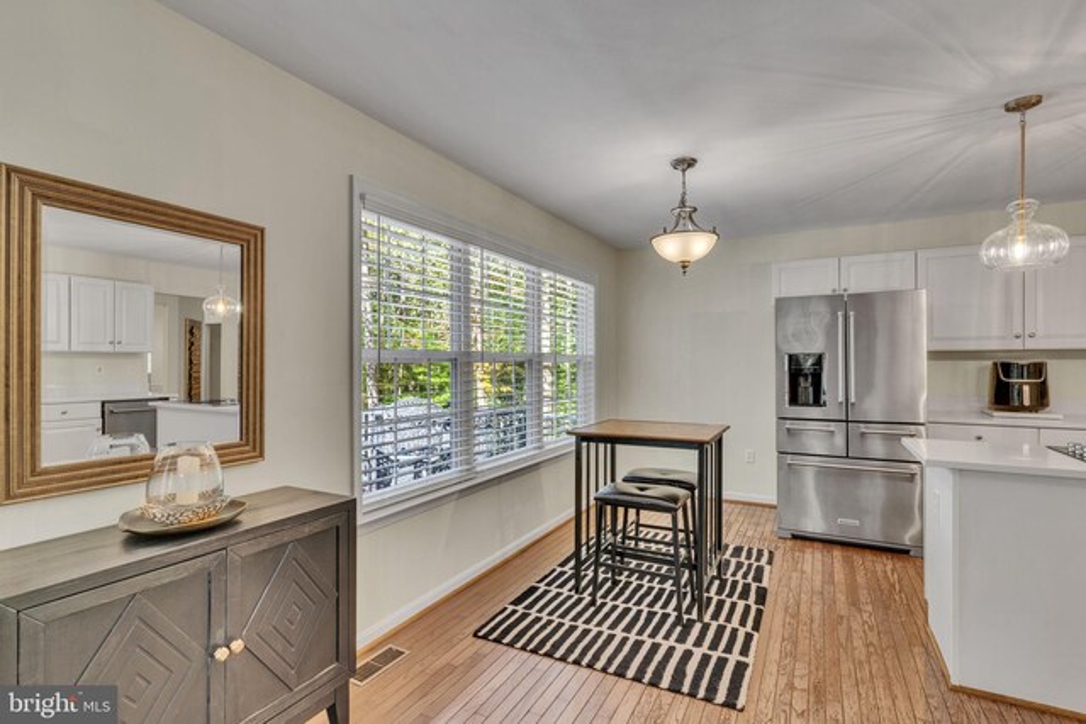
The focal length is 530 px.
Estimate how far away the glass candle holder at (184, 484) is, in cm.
155.9
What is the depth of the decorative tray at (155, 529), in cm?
150.6
